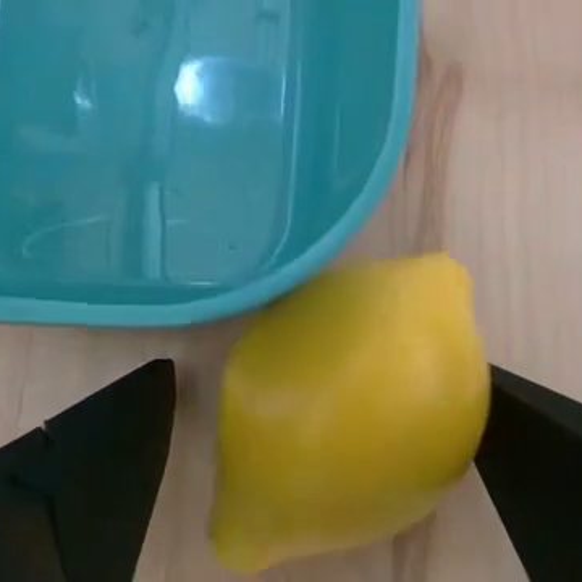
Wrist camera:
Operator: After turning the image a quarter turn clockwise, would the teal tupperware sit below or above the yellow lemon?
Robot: Above
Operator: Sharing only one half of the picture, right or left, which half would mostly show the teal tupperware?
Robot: Left
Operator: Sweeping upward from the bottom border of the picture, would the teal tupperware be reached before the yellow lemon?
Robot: No
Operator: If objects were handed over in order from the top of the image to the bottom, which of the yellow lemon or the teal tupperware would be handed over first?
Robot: The teal tupperware
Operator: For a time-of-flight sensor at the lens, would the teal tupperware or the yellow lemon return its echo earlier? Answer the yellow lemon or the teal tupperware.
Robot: The yellow lemon
